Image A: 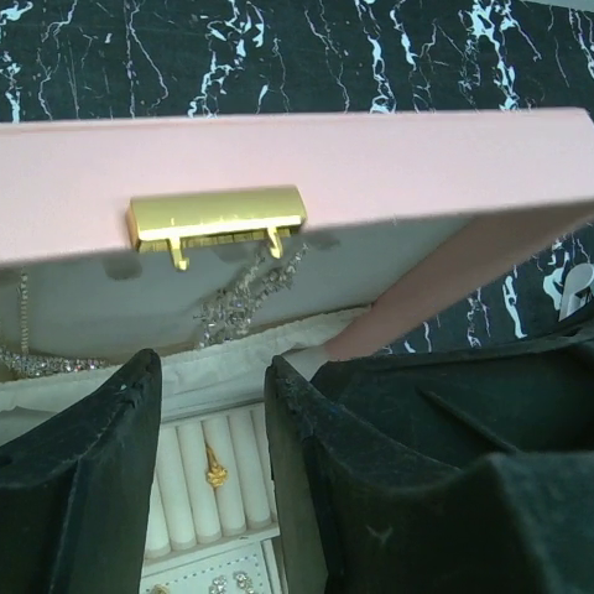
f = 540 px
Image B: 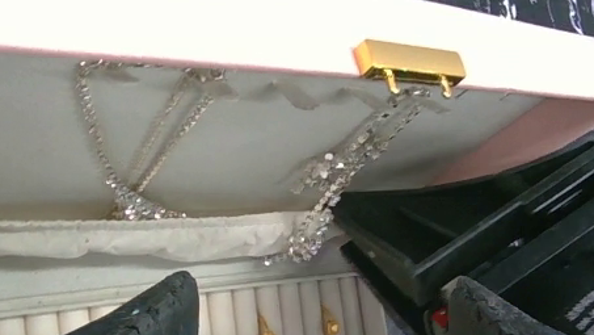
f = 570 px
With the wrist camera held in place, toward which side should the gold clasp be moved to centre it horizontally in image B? Left
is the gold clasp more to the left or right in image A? Left
